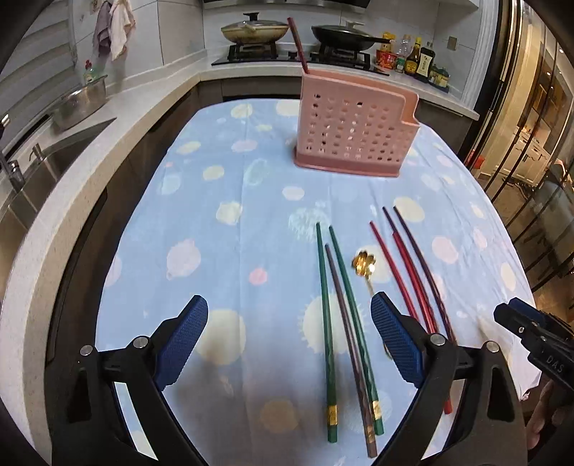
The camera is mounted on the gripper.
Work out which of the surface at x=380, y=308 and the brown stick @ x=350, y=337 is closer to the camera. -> surface at x=380, y=308
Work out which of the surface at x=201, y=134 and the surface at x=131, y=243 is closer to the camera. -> surface at x=131, y=243
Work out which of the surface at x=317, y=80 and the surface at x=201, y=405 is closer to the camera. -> surface at x=201, y=405
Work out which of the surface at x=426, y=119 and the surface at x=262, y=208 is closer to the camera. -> surface at x=262, y=208
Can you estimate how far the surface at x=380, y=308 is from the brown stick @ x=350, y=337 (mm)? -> 104
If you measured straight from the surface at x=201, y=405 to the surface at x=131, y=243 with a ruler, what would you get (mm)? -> 208
